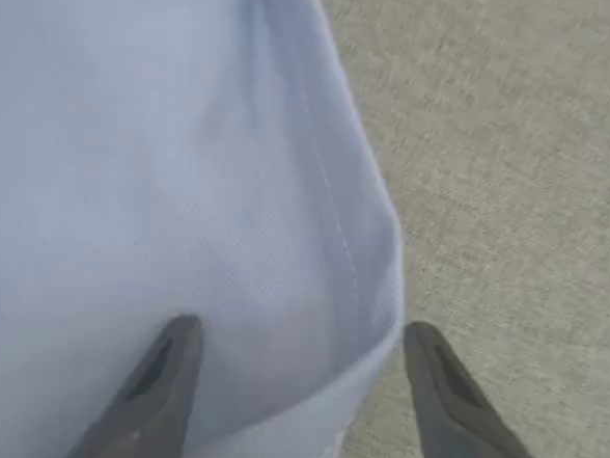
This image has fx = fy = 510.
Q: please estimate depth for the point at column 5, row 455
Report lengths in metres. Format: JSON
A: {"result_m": 0.116}
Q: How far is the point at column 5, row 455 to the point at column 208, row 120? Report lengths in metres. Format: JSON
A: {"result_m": 0.097}
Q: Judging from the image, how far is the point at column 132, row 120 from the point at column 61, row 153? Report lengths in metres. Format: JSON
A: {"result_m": 0.019}
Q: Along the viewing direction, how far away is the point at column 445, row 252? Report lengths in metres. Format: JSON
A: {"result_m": 0.140}
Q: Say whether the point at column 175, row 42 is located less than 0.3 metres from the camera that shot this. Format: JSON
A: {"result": true}
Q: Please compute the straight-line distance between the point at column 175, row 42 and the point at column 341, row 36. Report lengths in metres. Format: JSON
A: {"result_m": 0.044}
